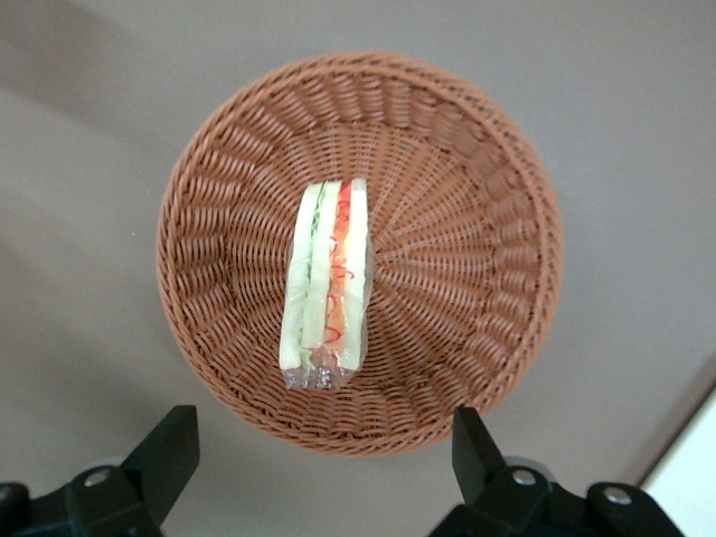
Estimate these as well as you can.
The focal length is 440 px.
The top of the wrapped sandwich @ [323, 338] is 5 in above the work surface.
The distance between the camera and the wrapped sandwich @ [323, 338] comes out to 10 in.
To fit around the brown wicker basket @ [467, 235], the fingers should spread 11 in.
